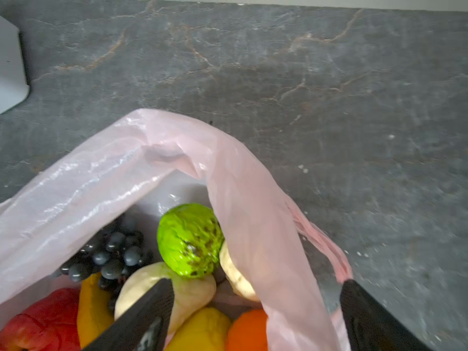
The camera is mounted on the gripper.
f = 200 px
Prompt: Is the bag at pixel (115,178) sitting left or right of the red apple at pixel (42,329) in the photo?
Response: Right.

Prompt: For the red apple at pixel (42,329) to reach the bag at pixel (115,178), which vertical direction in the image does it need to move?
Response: Up.

